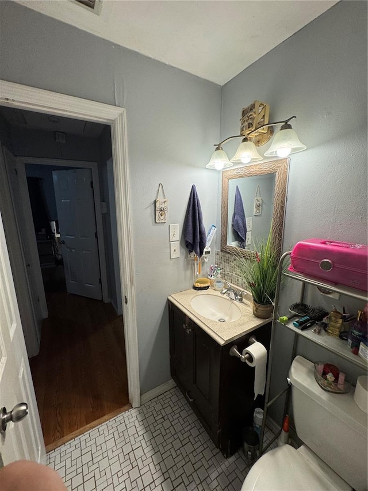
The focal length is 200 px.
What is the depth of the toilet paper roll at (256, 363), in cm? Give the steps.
Edge pixels: (250, 344), (263, 395)
Real size across the line of sight ~ 28.4 cm
Size in pixels = sqrt((263 - 250)**2 + (395 - 344)**2) = 53 px
Depth = focal length * real size / size in pixels = 200 * 28.4 / 53 = 107.2 cm
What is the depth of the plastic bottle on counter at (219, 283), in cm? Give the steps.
Edge pixels: (219, 274), (219, 291)
Real size across the line of sight ~ 13.7 cm
Size in pixels = 291 - 274 = 17 px
Depth = focal length * real size / size in pixels = 200 * 13.7 / 17 = 161.2 cm
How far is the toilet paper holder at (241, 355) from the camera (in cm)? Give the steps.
Edge pixels: (230, 355), (254, 336)
Real size across the line of sight ~ 17.0 cm
Size in pixels = sqrt((254 - 230)**2 + (355 - 336)**2) = 31 px
Depth = focal length * real size / size in pixels = 200 * 17.0 / 31 = 109.7 cm
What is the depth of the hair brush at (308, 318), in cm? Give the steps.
Edge pixels: (292, 324), (327, 311)
Real size across the line of sight ~ 18.6 cm
Size in pixels = sqrt((327 - 292)**2 + (324 - 311)**2) = 37 px
Depth = focal length * real size / size in pixels = 200 * 18.6 / 37 = 100.5 cm
